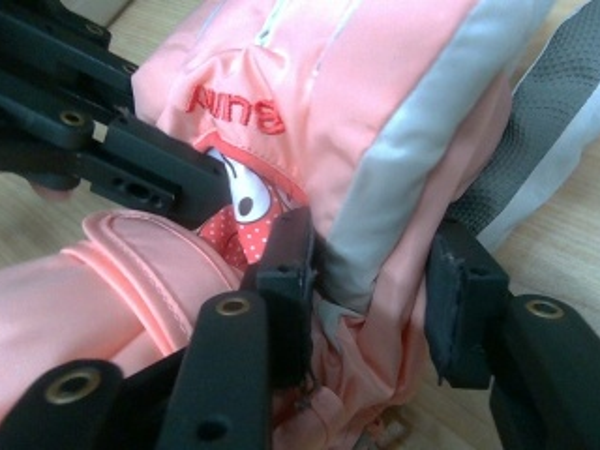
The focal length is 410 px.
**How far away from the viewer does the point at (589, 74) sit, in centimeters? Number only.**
9.2

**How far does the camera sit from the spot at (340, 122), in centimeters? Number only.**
7.4

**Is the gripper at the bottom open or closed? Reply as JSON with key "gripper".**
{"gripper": "open"}

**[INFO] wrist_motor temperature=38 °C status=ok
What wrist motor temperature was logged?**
The logged wrist motor temperature was 38 °C.

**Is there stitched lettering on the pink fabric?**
Yes, there is.

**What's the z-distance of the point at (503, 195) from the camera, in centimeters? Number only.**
9.8

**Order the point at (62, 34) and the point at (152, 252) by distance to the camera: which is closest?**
point at (152, 252)

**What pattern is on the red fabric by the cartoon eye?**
It has small white polka dots.

